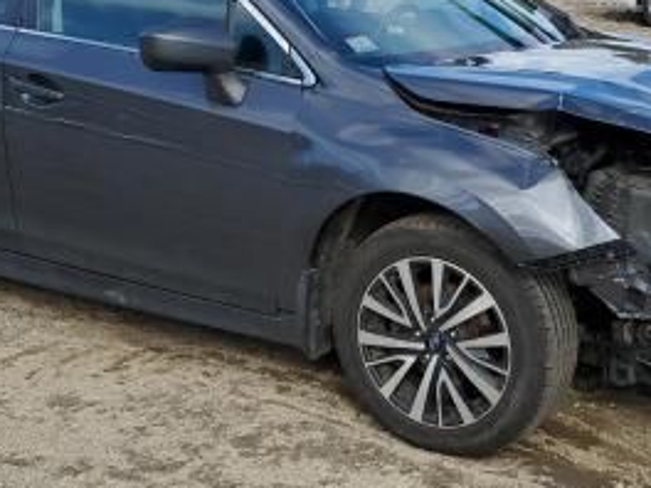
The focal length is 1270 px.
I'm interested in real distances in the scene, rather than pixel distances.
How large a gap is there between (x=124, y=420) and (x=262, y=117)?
107 cm

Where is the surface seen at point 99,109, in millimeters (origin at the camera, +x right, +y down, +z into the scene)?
(-762, -456, 4334)

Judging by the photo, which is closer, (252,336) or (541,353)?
(541,353)

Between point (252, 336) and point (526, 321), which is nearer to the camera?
point (526, 321)

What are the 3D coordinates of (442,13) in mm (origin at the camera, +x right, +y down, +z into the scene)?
(424, -834, 4564)

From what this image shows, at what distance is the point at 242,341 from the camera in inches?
188

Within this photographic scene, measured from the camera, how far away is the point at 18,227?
4675mm

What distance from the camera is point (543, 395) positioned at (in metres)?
3.64

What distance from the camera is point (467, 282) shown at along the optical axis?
370 cm

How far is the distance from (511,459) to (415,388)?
36 cm

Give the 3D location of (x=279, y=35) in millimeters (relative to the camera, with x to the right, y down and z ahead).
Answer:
(-145, -668, 4067)

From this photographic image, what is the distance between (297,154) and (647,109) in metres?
1.07

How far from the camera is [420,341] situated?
12.6 feet

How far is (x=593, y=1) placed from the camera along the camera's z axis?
17447 mm

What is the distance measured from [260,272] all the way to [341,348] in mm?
364

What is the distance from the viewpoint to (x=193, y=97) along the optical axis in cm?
415

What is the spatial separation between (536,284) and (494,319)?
17cm

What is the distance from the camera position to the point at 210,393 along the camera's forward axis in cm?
435

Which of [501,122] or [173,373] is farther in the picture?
[173,373]

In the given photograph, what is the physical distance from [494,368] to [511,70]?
0.95 meters

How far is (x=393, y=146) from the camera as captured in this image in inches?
149
